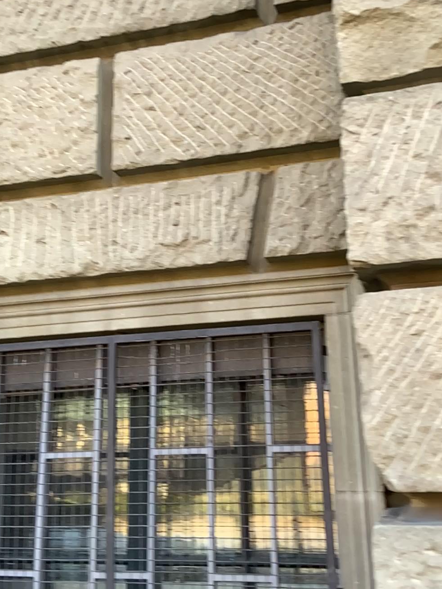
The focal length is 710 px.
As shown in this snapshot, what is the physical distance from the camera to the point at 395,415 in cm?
158

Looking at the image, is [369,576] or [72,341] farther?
[72,341]

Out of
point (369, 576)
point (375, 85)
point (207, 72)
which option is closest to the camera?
point (369, 576)

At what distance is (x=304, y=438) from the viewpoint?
2.13 metres

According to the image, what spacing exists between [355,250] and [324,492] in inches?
30.3

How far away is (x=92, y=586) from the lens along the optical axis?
2233mm

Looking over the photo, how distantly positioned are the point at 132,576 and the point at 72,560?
217 millimetres

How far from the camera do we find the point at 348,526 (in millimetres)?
1967

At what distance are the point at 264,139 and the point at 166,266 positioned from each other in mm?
509

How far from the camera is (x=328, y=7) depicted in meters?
2.30

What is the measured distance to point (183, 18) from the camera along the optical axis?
2413mm

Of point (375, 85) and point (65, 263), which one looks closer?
point (375, 85)

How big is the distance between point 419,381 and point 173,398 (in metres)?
0.98

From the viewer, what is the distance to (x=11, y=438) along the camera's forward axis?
244 cm

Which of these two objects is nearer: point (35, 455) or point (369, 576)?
point (369, 576)

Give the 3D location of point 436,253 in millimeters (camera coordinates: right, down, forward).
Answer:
(493, -94, 1625)

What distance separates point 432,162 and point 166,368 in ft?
3.72

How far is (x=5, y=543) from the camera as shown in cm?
238

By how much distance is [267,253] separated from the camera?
2186 mm

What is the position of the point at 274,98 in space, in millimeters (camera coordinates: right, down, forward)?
(170, -624, 2246)

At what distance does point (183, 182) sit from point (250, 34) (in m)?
0.55

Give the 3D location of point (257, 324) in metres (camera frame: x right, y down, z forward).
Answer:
(0.12, 0.09, 2.26)

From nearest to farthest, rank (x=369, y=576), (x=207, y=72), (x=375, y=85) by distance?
(x=369, y=576), (x=375, y=85), (x=207, y=72)
